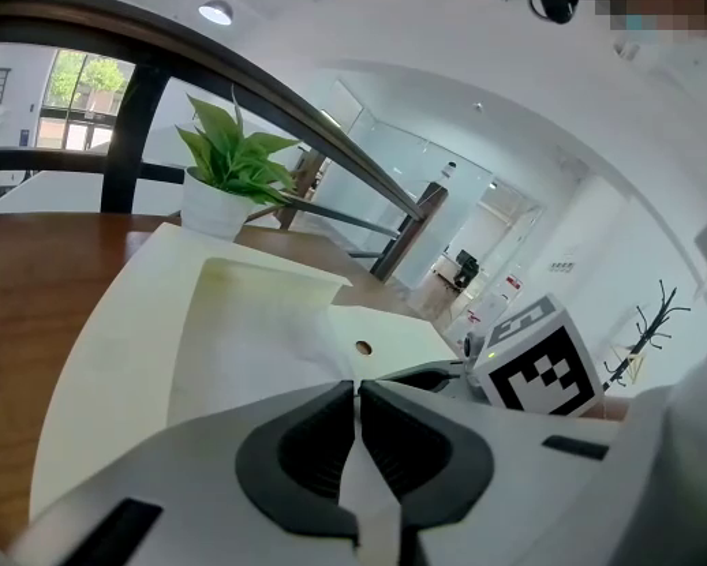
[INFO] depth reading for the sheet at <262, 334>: 21 cm.
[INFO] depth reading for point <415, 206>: 120 cm.
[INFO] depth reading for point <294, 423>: 6 cm.
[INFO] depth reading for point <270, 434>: 5 cm.
